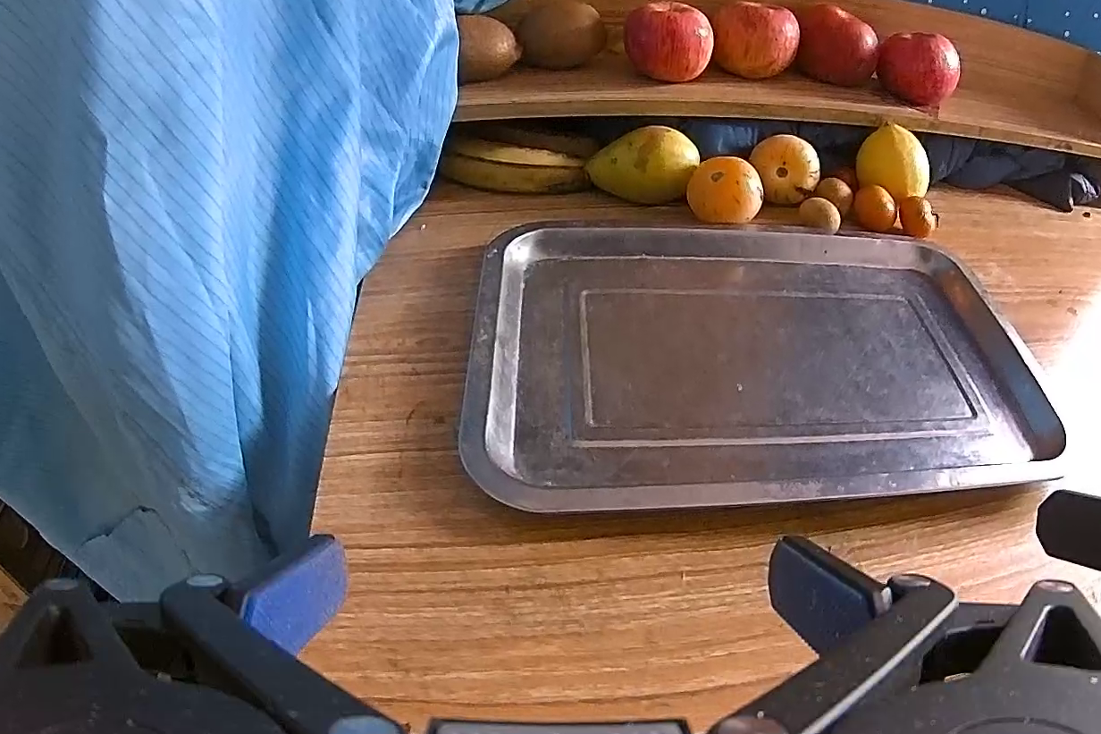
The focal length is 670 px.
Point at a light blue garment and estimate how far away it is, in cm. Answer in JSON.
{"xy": [147, 37], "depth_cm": 18.0}
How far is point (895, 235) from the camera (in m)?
0.442
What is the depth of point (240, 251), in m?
0.299
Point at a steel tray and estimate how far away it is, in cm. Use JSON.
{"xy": [642, 367], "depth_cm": 36.2}
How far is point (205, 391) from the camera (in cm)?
27.5
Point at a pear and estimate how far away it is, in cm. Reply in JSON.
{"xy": [648, 165], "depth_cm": 43.1}
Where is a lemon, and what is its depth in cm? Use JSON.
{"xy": [891, 157], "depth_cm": 42.8}
